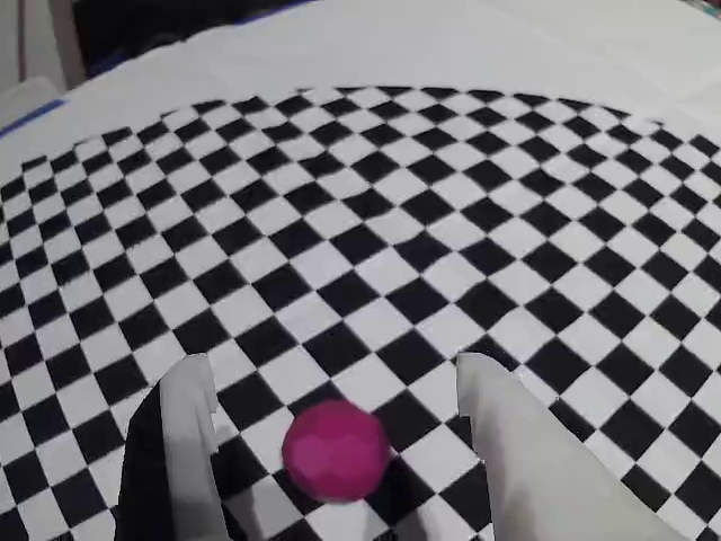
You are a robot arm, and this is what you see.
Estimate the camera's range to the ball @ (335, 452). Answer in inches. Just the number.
6.9
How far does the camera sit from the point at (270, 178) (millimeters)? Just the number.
313
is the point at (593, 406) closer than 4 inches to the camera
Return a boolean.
false
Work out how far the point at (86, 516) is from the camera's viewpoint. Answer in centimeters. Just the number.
17.9
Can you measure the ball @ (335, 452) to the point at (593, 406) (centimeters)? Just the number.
10.1
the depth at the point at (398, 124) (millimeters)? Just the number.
348
